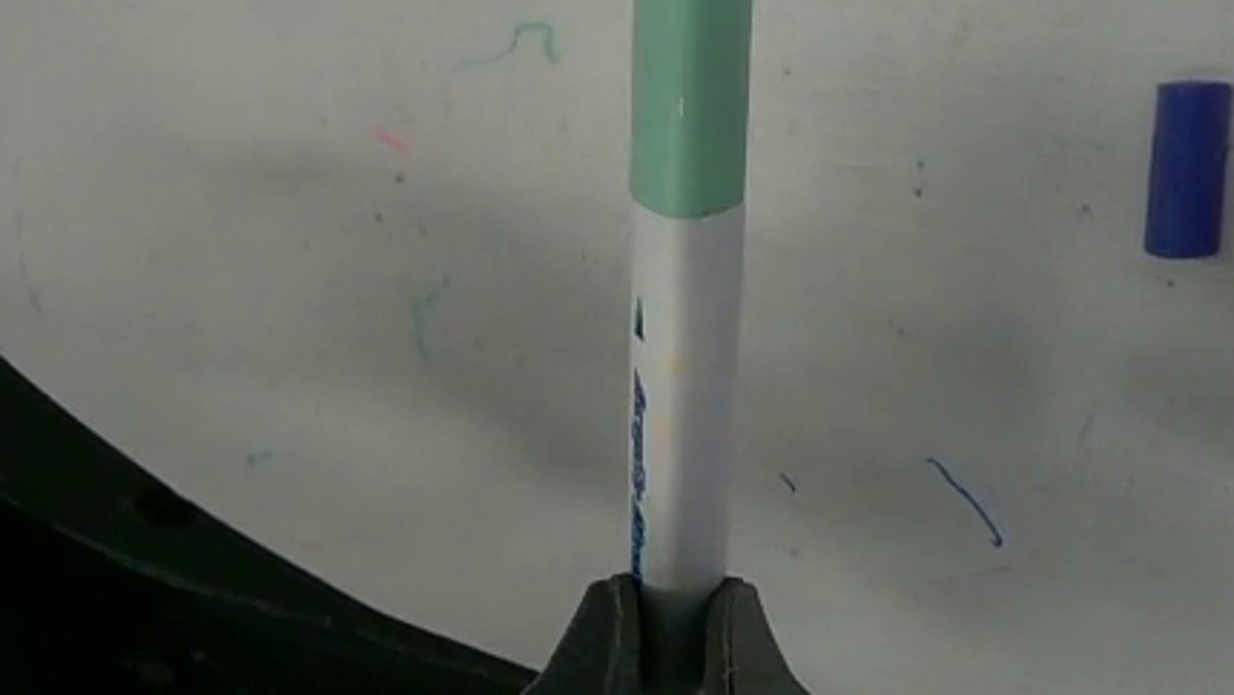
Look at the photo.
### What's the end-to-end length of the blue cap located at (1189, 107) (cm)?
3

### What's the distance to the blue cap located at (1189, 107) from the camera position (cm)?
19

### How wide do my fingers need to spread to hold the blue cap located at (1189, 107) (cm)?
1

